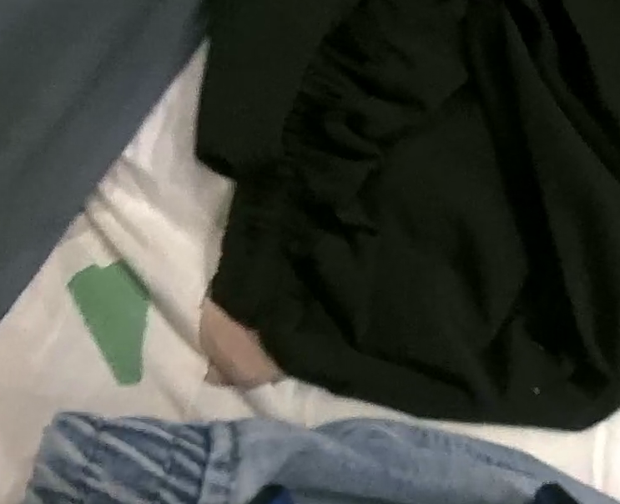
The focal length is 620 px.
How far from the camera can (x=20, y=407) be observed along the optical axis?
0.731 ft

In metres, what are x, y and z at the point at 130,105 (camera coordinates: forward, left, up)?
(0.225, 0.068, 0.055)

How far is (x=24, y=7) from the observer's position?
16.5 centimetres

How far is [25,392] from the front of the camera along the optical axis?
22.5cm

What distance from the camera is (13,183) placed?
0.197 m

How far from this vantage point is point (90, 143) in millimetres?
218

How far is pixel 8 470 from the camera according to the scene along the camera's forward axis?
0.700 feet

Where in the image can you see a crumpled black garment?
(491,155)

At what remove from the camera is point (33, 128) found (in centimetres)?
19.3

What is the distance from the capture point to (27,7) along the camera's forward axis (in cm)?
16.5

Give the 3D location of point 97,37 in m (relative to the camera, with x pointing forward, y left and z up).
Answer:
(0.193, 0.073, 0.072)
